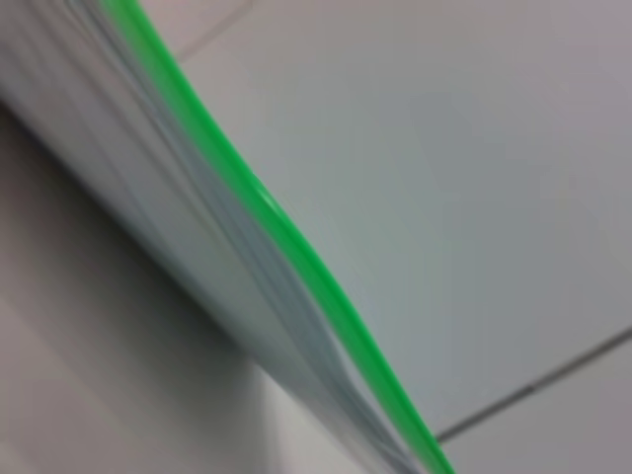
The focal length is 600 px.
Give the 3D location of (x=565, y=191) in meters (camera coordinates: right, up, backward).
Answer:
(0.136, 0.027, -0.338)

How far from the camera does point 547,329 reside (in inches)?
12.63

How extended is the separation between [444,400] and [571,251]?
4.19 inches

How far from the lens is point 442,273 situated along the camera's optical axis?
1.133 feet

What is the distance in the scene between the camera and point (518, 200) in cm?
34.4

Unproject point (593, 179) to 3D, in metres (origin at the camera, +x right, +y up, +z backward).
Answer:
(0.151, 0.033, -0.336)

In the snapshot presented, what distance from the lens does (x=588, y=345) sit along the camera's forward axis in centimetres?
31.4

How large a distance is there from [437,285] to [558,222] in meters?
0.075

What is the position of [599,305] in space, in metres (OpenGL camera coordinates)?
(0.145, -0.035, -0.316)

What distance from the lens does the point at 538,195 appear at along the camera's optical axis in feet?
1.121

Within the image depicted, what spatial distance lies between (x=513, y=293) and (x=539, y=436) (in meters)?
0.074

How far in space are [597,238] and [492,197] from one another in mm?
60

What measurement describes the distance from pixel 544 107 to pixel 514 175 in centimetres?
4.6

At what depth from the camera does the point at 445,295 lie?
0.341m

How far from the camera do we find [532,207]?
0.341m

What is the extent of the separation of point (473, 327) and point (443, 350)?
0.021m

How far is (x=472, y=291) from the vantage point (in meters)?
0.337

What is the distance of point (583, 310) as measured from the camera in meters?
0.318
